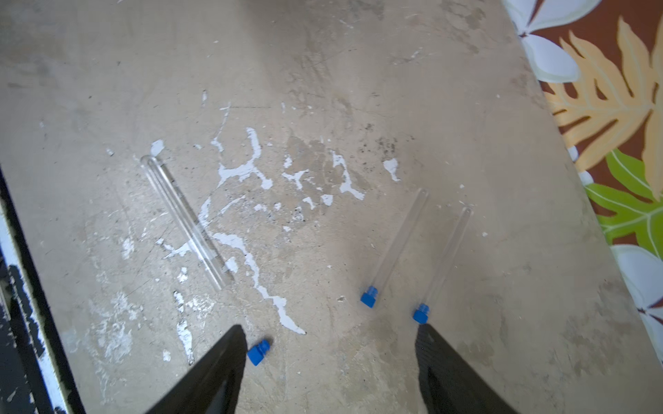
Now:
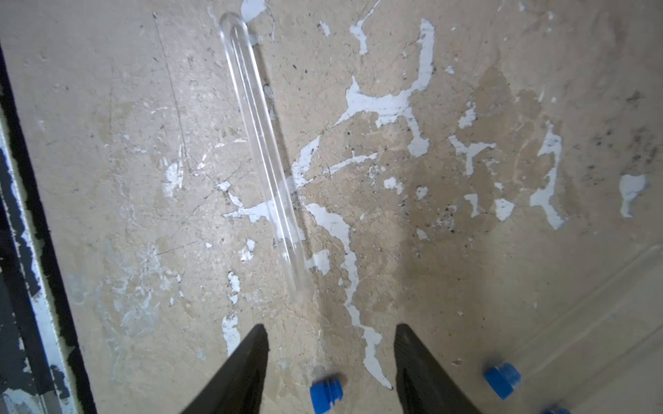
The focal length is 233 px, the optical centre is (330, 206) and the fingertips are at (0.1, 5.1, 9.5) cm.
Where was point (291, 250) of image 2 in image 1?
[210, 265]
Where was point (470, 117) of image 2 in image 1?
[289, 161]
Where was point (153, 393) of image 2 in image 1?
[136, 402]
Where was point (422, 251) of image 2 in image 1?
[291, 237]
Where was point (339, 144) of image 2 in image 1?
[222, 197]
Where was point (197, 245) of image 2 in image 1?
[149, 282]
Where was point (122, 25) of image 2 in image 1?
[87, 178]
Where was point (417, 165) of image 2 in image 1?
[270, 193]
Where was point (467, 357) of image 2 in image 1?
[346, 293]
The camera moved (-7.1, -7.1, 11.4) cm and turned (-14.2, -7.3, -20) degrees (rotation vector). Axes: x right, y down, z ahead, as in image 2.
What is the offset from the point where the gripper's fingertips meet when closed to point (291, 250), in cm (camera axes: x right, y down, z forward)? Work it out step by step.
Match in image 1: (210, 265)
Lens distortion: small
Without the rotation = (210, 265) rotated by (14.2, 7.3, 20) degrees = (244, 169)
Disparity in y = 169 - 250 = -81 px
Pixels from centre = 169 - 206 = -37 px
Depth = (focal length · move down - pixels from centre · move ahead) / disparity = (233 · (-7.1) - (-37) · 11.4) / (-81) = (-1654.3 - (-421.8)) / (-81) = -1232.5 / (-81) = 15.2 cm
Right of the camera ≈ -2.5 cm
Down from the camera ≈ 2.7 cm
From the fingertips = (right, down, depth) - fingertips = (-2.5, 2.7, 15.2) - (0.1, 5.1, 9.5) = (-2.6, -2.4, 5.7) cm
Is that point where the fingertips would close? no
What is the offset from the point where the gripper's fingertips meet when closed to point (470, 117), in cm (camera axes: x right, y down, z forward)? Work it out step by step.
Match in image 1: (289, 161)
Lens distortion: small
Without the rotation = (289, 161) rotated by (14.2, 7.3, 20) degrees = (346, 91)
Disparity in x = 346 - 470 = -124 px
Pixels from centre = 346 - 330 = 16 px
Depth = (focal length · move right - pixels from centre · move ahead) / disparity = (233 · (-7.1) - 16 · 11.4) / (-124) = (-1654.3 - 182.4) / (-124) = -1836.7 / (-124) = 14.8 cm
Right of the camera ≈ 8.9 cm
Down from the camera ≈ -5.2 cm
From the fingertips = (right, down, depth) - fingertips = (8.9, -5.2, 14.8) - (0.1, 5.1, 9.5) = (8.8, -10.3, 5.3) cm
Is that point where the fingertips would close? no
